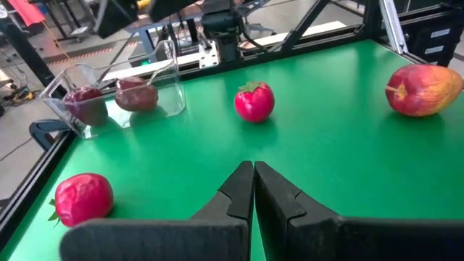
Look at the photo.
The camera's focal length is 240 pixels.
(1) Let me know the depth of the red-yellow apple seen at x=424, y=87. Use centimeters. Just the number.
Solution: 30.4
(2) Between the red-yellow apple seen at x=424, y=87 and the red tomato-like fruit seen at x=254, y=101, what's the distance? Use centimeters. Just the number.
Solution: 22.9
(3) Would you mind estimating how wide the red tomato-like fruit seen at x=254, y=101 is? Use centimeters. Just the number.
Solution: 6.6
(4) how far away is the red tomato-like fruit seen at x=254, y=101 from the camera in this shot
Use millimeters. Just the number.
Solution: 374
